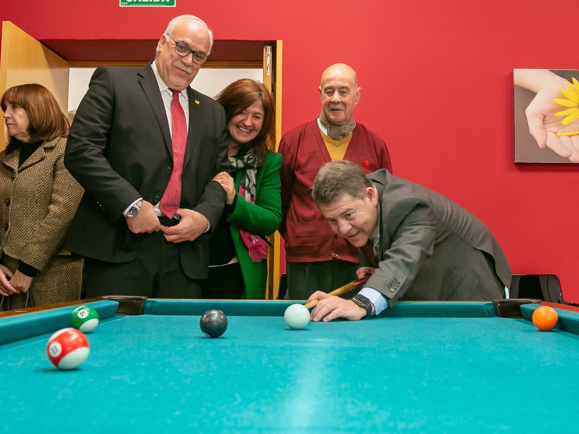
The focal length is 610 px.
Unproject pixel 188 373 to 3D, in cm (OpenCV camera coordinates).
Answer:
(-17, 26, 103)

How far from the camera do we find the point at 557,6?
12.3ft

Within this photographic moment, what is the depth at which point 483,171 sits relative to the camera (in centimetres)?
373

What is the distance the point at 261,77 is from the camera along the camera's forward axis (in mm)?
4409

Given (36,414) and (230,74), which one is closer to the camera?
(36,414)

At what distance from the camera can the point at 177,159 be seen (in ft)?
7.80

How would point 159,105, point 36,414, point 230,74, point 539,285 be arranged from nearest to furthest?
1. point 36,414
2. point 159,105
3. point 539,285
4. point 230,74

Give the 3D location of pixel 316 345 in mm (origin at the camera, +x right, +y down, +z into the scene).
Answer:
(61, 285, 1331)

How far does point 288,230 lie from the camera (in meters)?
2.83

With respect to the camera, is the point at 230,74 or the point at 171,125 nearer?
the point at 171,125

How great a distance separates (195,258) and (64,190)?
77 cm

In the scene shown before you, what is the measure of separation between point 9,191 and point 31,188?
13 cm

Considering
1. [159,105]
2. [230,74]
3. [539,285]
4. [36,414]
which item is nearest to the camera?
[36,414]

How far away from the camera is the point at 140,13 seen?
3.92 m

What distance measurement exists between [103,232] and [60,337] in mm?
1197

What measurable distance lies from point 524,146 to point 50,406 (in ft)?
11.3

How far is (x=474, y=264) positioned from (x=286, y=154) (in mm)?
1113

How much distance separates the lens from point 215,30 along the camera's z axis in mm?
3872

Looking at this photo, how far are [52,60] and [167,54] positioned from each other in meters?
2.05

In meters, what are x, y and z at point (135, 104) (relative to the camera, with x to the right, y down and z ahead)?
(-0.57, -0.42, 2.35)

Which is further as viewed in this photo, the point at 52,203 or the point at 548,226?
the point at 548,226

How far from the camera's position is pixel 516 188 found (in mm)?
3708

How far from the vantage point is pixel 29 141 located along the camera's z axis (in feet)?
9.38
